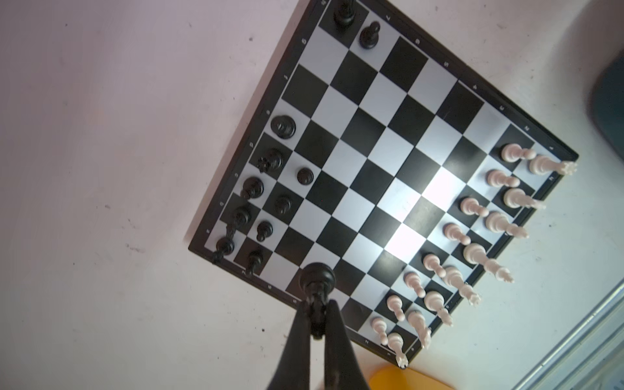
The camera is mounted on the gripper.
<question>Is the distance from the camera to the spot at pixel 56,311 greater than the distance to the spot at pixel 156,149? Write 1 for yes and 0 for no.</question>
<answer>1</answer>
<question>Could you estimate how far the spot at pixel 91,136 is from the camera (centimetres)?</question>
<answer>It's roughly 22.0 cm from the lens.</answer>
<question>How far away does the spot at pixel 308,126 sit from the point where this was shot (centimetres)?</question>
<answer>Around 20.1 cm.</answer>
<question>Estimate the distance from the camera to the spot at pixel 245,97. In centimetres, please.</question>
<answer>That's 21.2 cm.</answer>
